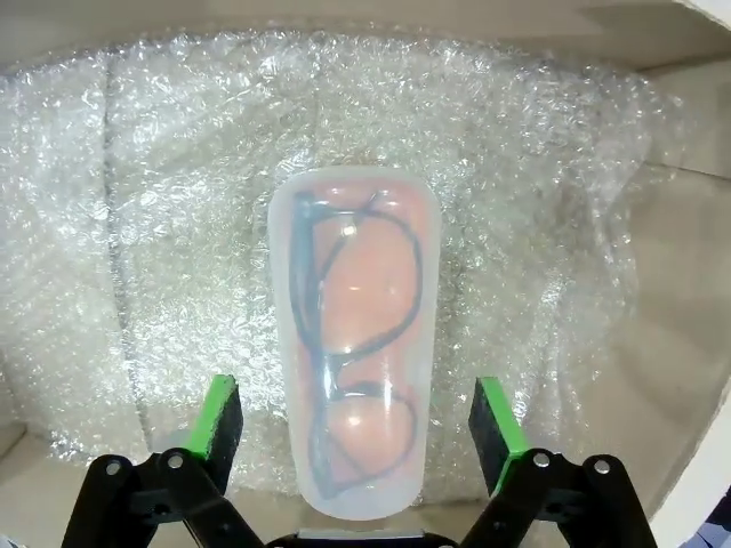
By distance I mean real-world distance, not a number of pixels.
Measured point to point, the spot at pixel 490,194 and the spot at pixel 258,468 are 18.8 cm apart.
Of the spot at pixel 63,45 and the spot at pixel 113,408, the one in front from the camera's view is the spot at pixel 63,45.
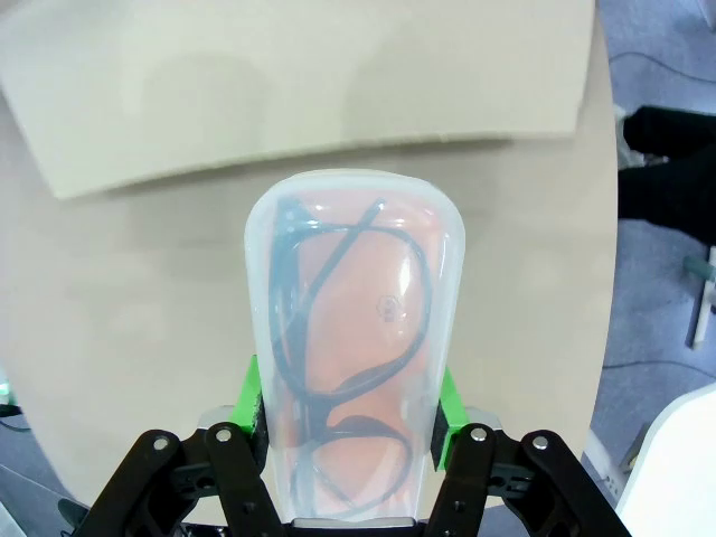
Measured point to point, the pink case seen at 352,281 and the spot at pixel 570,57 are 18.3 cm apart.
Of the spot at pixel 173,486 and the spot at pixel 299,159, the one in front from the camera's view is the spot at pixel 173,486.
